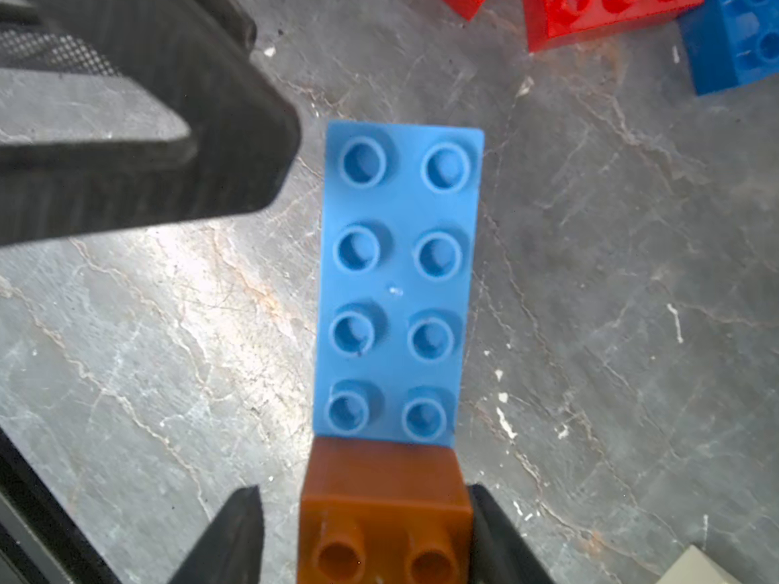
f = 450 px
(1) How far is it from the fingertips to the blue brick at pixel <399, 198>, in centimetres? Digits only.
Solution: 6.1
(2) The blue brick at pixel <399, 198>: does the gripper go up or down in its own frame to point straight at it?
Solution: up
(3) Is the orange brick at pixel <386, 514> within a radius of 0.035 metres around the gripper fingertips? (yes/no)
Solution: yes
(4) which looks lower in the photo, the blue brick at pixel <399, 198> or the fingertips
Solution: the fingertips
